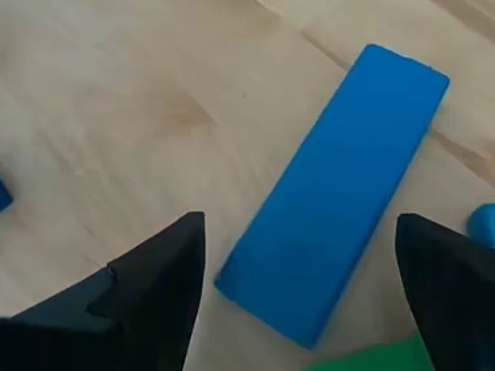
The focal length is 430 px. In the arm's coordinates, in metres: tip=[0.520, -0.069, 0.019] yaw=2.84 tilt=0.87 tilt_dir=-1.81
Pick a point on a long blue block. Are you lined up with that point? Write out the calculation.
Long blue block: pixel (335, 190)
Going straight down, the gripper lands at: (305, 240)
Gap right in the picture ≈ 0.009 m
Gap up in the picture ≈ 0.014 m
Picture right, in the arm's axes = (cos(yaw), sin(yaw)) = (cos(2.84), sin(2.84)) = (-0.955, 0.297)
Picture up, in the arm's axes = (-sin(yaw), cos(yaw)) = (-0.297, -0.955)
Move = gap right × picture right + gap up × picture up = 0.009 × (-0.955, 0.297) + 0.014 × (-0.297, -0.955) = (-0.013, -0.011) m
Goal = tip + move = (0.520, -0.069) + (-0.013, -0.011) = (0.507, -0.080) m
Length of the move = √((-0.013)² + (-0.011)²) = 0.017 m
Lined up (within 0.02 m)? 0.017 < 0.02, so yes
